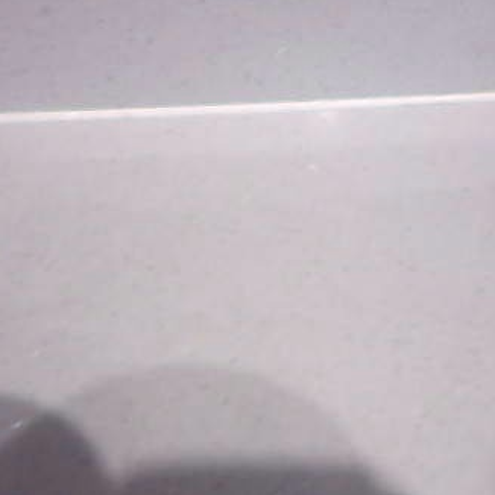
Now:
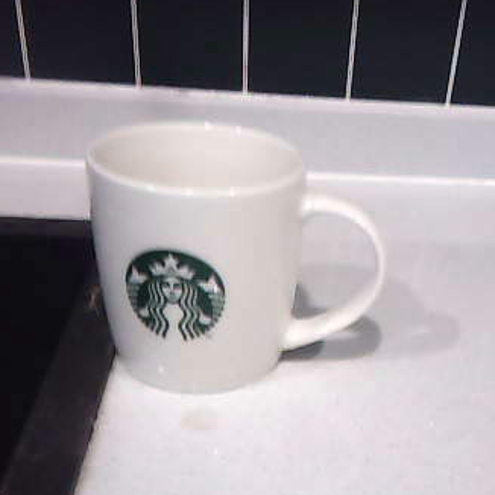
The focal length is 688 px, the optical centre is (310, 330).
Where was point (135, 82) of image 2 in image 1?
out of view
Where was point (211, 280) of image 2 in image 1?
out of view
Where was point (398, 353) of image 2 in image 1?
out of view
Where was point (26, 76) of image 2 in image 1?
out of view
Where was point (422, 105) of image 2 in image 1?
out of view
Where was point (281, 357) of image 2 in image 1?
out of view
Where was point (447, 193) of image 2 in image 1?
[390, 131]
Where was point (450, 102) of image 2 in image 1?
out of view
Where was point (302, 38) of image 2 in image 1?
out of view
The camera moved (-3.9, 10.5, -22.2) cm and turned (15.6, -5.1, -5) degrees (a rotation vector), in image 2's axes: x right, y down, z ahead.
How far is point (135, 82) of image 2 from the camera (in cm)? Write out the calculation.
Same point in image 1: out of view, so can't triangulate
Depth ≈ 50.4 cm
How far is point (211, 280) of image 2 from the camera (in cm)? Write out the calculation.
Same point in image 1: out of view, so can't triangulate
Depth ≈ 26.2 cm
